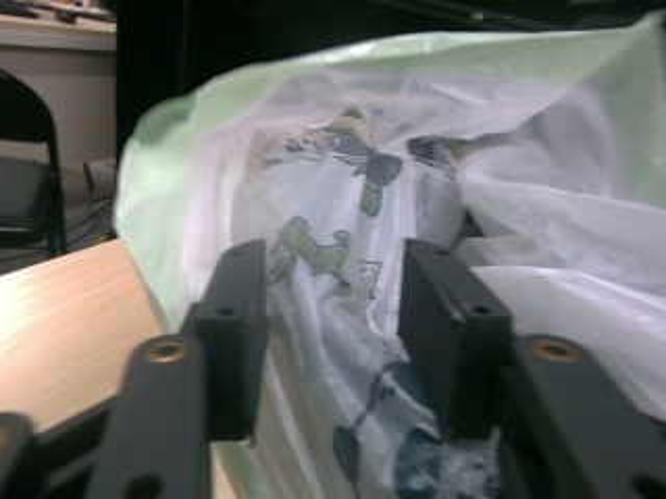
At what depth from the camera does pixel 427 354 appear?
92 millimetres

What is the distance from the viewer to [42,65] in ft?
4.368

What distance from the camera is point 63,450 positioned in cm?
5.8

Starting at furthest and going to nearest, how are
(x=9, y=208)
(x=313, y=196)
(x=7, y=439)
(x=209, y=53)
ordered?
(x=209, y=53) > (x=9, y=208) > (x=313, y=196) > (x=7, y=439)

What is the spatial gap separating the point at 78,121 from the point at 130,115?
28.0 centimetres

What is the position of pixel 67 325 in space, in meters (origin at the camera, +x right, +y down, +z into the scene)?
(-0.266, 0.076, 0.429)

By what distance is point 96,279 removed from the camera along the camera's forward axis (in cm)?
50.1

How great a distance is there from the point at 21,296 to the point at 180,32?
1.197 meters

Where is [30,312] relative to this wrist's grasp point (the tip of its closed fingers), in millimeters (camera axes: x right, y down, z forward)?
(-305, 57, 314)

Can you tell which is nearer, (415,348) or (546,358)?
(546,358)

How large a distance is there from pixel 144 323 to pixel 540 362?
1.518 feet

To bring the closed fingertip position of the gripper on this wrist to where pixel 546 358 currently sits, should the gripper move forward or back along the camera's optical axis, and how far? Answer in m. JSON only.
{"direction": "back", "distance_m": 0.044}

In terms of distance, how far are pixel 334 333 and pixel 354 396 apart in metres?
0.018

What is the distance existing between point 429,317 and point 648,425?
3.9 cm

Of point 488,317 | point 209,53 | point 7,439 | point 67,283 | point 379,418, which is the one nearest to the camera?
point 7,439

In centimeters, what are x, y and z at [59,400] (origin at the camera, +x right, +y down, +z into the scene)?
(-23.0, 12.7, 35.8)

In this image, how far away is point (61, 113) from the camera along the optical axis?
145.3cm

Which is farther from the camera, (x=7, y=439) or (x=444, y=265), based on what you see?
(x=444, y=265)

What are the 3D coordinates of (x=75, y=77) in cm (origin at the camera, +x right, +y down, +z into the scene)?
(-86.5, -57.9, 143.9)

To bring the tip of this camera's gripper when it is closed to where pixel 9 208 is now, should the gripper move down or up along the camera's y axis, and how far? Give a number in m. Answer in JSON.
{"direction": "up", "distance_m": 0.101}

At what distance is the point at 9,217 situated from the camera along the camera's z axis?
37.39 inches

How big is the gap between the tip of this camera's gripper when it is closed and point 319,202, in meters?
0.047

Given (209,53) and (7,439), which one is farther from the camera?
(209,53)

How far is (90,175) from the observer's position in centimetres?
203.5

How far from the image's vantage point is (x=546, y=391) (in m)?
0.063

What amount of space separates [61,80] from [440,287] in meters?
1.700

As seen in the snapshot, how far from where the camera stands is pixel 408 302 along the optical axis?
106 mm
